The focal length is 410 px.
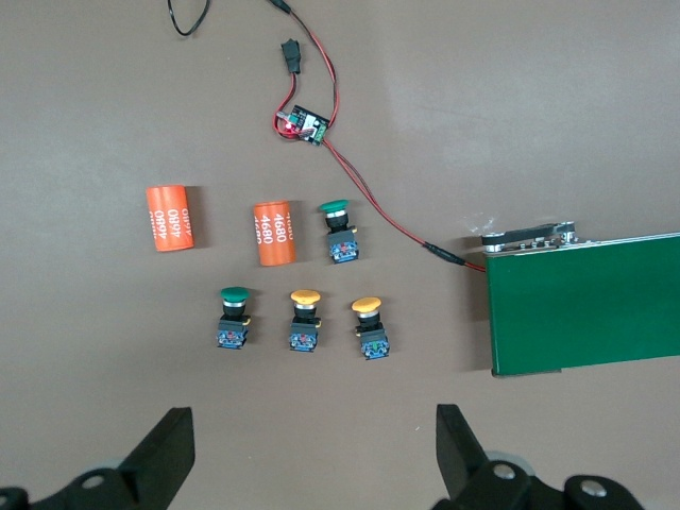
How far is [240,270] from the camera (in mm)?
564

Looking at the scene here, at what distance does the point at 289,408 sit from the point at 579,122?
54.9cm

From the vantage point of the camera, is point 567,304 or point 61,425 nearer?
point 567,304

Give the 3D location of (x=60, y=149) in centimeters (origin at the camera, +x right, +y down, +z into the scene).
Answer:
(-37.5, -14.6, 53.9)

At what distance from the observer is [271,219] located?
0.510 metres

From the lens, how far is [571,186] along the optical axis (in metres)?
0.535

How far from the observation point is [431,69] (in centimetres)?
51.6

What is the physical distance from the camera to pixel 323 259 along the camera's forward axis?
0.560 meters

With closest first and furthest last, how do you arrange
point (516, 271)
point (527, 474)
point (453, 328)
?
1. point (527, 474)
2. point (516, 271)
3. point (453, 328)

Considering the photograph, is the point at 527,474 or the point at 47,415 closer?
the point at 527,474

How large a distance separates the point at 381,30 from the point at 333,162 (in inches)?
6.78

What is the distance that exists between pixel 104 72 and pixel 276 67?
222 millimetres

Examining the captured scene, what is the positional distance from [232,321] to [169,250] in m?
0.121

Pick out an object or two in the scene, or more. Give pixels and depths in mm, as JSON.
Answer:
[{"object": "yellow button", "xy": [370, 325], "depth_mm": 544}, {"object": "long dark-green conveyor belt", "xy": [584, 308], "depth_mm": 487}]

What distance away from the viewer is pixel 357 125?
52.9cm

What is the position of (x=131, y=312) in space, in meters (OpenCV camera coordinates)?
(-0.297, 0.075, 0.574)

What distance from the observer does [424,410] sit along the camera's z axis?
0.588 meters

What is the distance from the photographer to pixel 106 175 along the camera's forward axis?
0.545m
